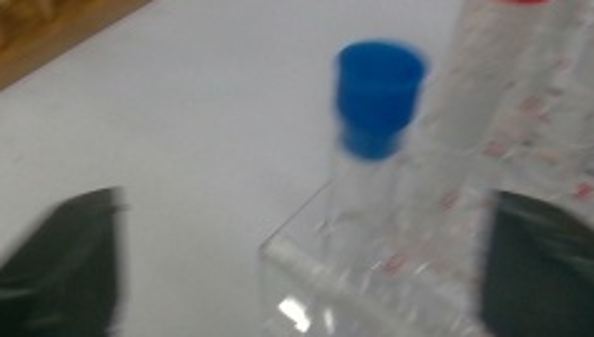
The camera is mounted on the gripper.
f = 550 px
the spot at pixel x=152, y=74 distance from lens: 287 millimeters
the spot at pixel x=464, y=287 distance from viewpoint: 125 millimeters
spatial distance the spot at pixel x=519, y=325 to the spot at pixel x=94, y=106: 235 millimeters
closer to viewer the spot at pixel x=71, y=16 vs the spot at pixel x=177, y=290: The spot at pixel x=177, y=290
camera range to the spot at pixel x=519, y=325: 85 millimeters
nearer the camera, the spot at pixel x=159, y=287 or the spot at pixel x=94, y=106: The spot at pixel x=159, y=287
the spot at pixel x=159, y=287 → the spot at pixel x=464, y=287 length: 117 millimeters
